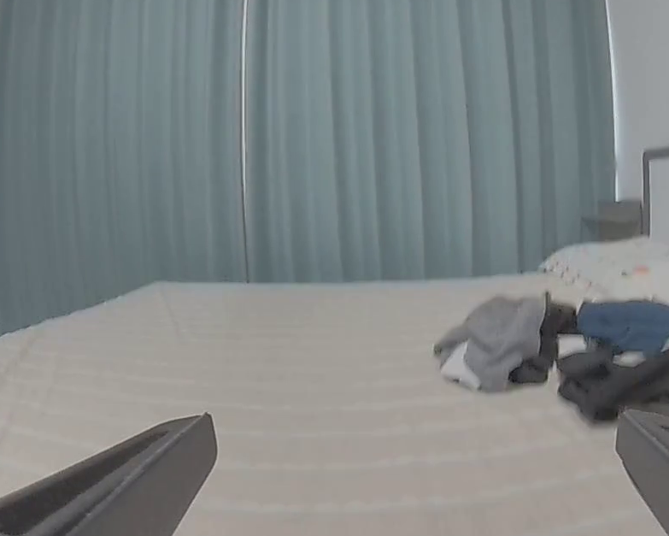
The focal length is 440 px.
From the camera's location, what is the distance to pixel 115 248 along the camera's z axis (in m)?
2.126

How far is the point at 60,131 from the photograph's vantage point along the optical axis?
208.6cm

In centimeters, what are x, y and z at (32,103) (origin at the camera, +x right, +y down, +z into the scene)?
(-166.5, -82.3, 209.4)

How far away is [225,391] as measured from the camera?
76.6 cm

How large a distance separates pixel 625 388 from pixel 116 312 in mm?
1320

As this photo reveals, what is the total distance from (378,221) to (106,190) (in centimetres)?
134.3

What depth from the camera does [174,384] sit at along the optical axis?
795 millimetres

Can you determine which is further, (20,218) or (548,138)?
(20,218)

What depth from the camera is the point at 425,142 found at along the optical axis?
71.83 inches

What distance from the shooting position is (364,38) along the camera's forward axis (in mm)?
1785

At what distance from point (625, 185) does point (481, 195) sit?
663 mm

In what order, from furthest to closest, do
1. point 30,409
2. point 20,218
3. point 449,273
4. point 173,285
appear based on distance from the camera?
point 20,218 → point 449,273 → point 173,285 → point 30,409

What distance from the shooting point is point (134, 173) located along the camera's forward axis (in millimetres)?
2046

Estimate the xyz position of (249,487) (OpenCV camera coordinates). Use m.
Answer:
(-0.103, 0.255, 0.498)

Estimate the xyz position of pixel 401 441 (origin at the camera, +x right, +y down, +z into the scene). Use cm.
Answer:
(8.4, 23.3, 57.5)

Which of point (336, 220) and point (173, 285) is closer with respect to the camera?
point (173, 285)

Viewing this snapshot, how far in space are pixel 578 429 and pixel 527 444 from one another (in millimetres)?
80

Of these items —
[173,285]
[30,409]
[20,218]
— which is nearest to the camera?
[30,409]

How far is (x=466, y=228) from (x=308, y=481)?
5.046ft

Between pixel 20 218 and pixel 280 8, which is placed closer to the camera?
pixel 280 8

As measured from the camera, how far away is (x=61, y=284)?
2.223 meters

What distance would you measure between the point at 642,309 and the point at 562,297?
459mm

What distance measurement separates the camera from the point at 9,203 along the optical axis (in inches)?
87.29
